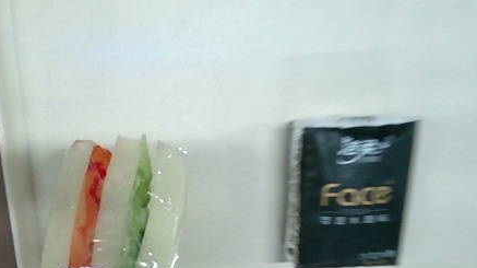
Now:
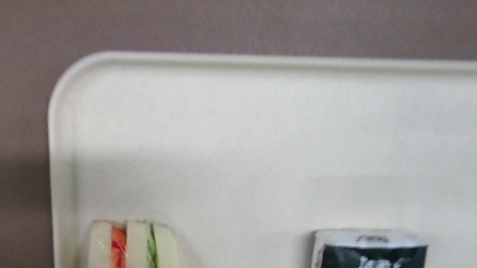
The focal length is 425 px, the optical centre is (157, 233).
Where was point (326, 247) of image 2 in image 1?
[305, 131]
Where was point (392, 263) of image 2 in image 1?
[380, 142]
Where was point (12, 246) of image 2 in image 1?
out of view
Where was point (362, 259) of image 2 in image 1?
[345, 140]
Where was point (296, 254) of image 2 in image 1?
[273, 150]
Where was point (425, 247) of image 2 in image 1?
[416, 123]
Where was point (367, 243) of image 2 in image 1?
[349, 123]
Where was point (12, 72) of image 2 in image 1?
out of view
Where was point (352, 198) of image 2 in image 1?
[332, 80]
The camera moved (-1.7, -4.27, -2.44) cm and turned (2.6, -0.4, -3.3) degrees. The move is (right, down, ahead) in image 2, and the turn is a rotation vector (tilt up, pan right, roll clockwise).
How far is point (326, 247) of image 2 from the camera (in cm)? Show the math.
Match in image 1: (305, 131)
Lens distortion: small
With the camera's turn undone = (305, 131) rotated by (-2.6, 0.4, 3.3) degrees = (312, 160)
Disparity in y = 160 − 247 = -87 px
Pixels from centre = 160 − 233 = -73 px
Depth = (focal length × move down − pixels from centre × move ahead) / disparity = (425 × (-4.27) − (-73) × (-2.44)) / (-87) = (-1814.75 − 178.12) / (-87) = -1992.87 / (-87) = 22.9 cm
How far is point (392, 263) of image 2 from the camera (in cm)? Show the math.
Match in image 1: (380, 142)
Lens distortion: small
With the camera's turn undone = (380, 142) rotated by (-2.6, 0.4, 3.3) degrees = (386, 175)
Disparity in y = 175 − 263 = -88 px
Pixels from centre = 175 − 233 = -58 px
Depth = (focal length × move down − pixels from centre × move ahead) / disparity = (425 × (-4.27) − (-58) × (-2.44)) / (-88) = (-1814.75 − 141.52) / (-88) = -1956.27 / (-88) = 22.2 cm
